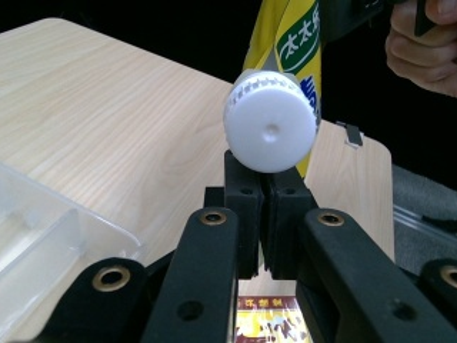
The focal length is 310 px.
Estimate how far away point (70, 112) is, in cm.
37.1
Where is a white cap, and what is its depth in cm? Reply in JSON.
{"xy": [272, 122], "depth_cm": 8.8}
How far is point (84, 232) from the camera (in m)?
0.234
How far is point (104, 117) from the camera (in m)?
0.376
